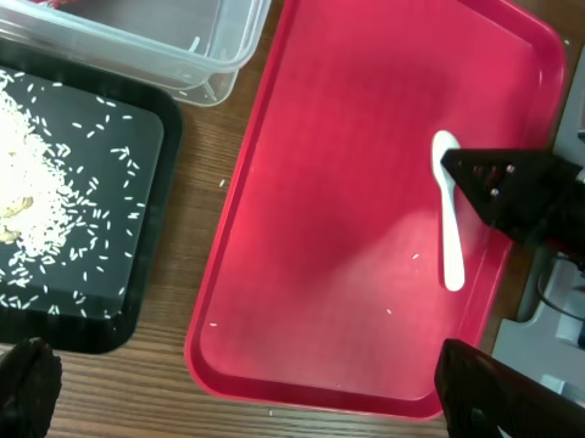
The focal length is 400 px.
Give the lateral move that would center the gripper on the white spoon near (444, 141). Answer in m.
Close to 0.185 m to the right.

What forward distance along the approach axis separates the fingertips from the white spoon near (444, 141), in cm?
Around 29.7 cm to go.

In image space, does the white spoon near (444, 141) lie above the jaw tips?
Yes.

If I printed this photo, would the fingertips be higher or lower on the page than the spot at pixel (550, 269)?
In the photo, the fingertips appear lower than the spot at pixel (550, 269).

